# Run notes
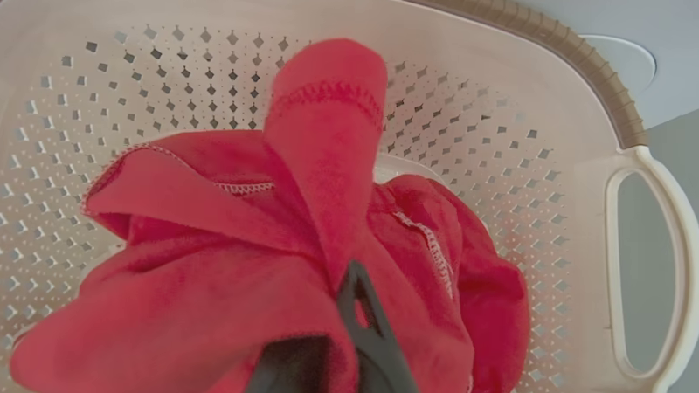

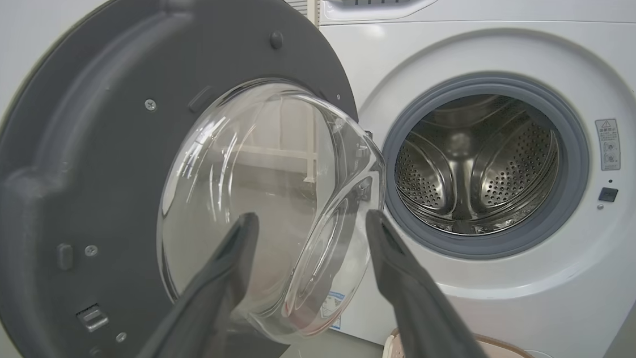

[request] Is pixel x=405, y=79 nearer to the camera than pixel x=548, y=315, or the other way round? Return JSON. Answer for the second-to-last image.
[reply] {"answer": "pixel x=548, y=315"}
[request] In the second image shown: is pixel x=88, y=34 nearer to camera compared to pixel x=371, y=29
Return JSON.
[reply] {"answer": true}
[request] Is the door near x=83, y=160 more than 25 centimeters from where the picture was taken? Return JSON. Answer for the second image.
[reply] {"answer": false}
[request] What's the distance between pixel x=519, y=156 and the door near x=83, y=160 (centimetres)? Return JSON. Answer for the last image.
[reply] {"answer_cm": 86.0}
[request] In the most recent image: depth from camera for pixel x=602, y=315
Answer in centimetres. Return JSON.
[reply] {"answer_cm": 44.4}
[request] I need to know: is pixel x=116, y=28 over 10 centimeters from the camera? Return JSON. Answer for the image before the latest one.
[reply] {"answer": true}
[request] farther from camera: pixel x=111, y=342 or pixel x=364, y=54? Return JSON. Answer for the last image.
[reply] {"answer": "pixel x=364, y=54"}
